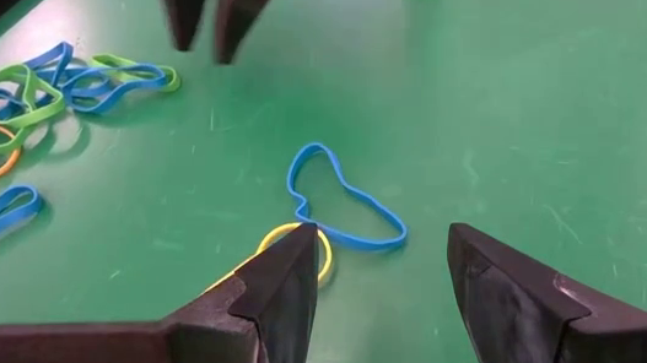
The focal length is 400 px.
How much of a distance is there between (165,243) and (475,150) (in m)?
0.157

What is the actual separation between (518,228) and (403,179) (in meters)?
0.056

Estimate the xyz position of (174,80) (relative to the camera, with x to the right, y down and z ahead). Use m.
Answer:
(-0.095, -0.065, 0.259)

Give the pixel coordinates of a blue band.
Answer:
[341,200]

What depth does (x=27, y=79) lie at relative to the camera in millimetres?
266

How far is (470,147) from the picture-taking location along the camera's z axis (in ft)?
0.638

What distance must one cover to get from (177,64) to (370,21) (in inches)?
5.38

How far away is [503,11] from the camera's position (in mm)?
254

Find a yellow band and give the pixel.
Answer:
(271, 233)

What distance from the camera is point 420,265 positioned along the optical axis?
0.538ft

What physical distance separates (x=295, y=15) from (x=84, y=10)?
197mm

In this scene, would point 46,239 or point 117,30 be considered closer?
point 46,239

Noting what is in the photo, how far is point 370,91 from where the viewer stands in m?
0.231

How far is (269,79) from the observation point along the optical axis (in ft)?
0.827

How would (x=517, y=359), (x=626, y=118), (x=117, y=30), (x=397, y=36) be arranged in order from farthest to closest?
(x=117, y=30), (x=397, y=36), (x=626, y=118), (x=517, y=359)

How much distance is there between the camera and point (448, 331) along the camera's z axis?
0.147 meters

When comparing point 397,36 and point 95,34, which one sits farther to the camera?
point 95,34

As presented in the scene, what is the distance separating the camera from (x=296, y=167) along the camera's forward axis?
204mm

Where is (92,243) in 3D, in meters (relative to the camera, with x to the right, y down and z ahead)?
(-0.112, 0.030, 0.200)
